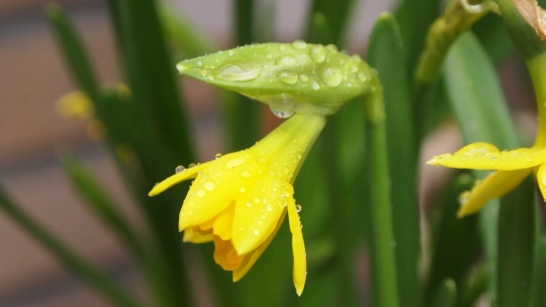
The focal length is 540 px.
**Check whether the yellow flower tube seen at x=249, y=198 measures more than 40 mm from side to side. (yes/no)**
No

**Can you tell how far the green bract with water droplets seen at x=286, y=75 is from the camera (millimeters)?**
99 mm

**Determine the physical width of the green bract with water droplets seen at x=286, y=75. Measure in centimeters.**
1.4 cm

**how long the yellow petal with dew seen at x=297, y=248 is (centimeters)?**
1.6 cm

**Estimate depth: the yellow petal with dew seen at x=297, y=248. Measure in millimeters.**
92 mm

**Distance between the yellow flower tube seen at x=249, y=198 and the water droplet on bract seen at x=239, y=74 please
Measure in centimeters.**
2.2 cm

